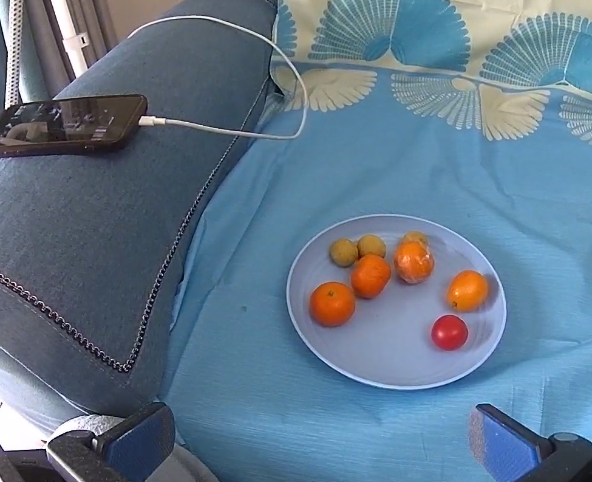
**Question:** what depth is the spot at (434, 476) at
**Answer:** 28.4 centimeters.

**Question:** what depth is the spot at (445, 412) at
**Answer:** 30.4 centimeters.

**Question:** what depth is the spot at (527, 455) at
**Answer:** 8.7 centimeters.

